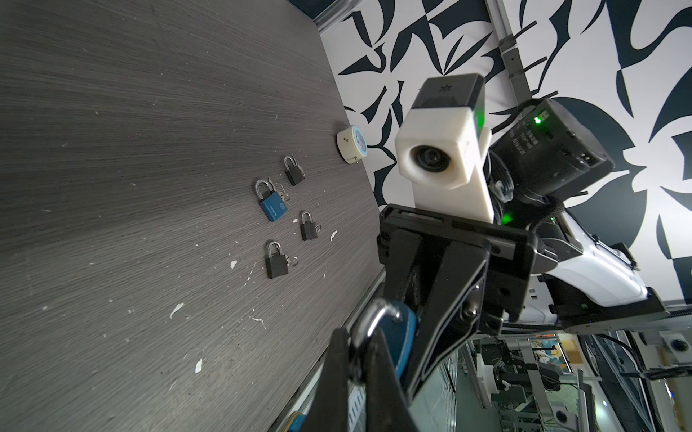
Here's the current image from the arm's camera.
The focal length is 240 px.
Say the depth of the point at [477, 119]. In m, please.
approx. 0.113 metres
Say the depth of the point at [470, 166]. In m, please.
approx. 0.112 metres
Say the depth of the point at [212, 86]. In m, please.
approx. 0.359 metres
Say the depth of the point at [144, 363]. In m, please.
approx. 0.219 metres
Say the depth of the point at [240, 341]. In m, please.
approx. 0.295 metres
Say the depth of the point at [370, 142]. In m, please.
approx. 0.804 metres
